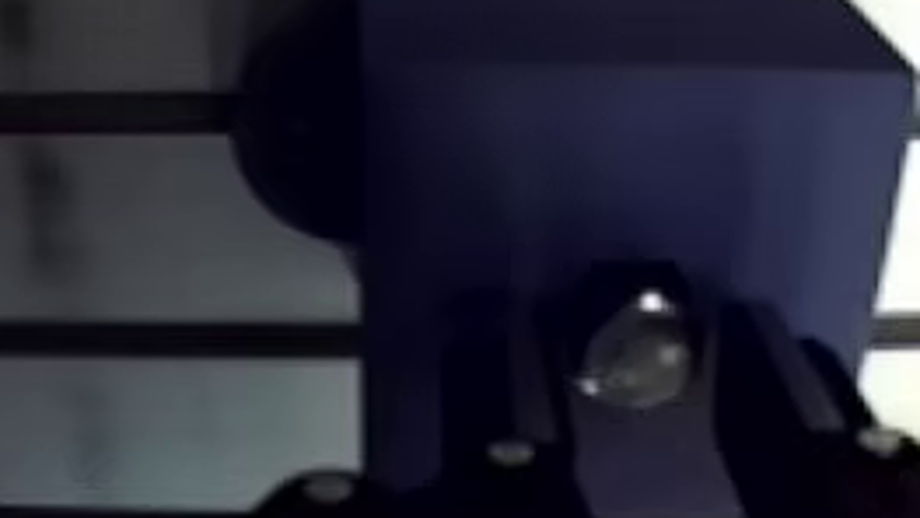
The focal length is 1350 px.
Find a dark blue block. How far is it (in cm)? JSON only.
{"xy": [634, 92], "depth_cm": 16.9}
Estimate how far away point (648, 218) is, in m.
0.178
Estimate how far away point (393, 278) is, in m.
0.180
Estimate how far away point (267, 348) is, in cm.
27.3
